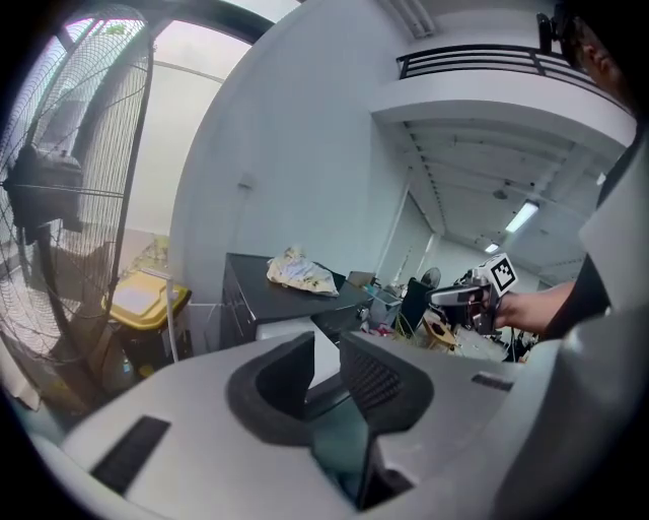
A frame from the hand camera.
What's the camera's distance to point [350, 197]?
About 141.2 cm.
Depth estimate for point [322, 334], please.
About 42.7 cm.
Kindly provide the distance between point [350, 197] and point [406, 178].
About 132.3 cm.
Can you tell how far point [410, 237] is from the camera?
About 333.4 cm.
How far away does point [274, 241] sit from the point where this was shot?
About 107.5 cm.
